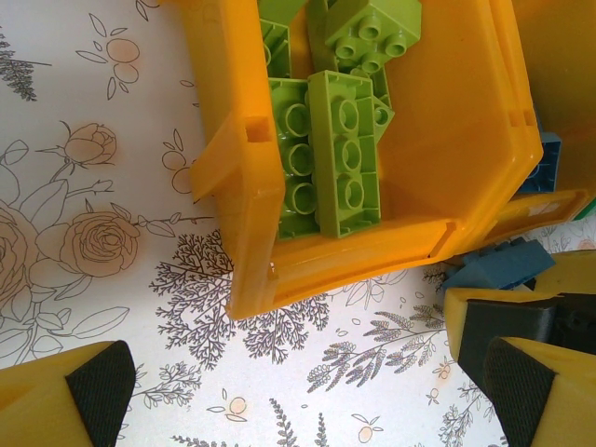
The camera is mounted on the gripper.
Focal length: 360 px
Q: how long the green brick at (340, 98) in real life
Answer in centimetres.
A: 6.3
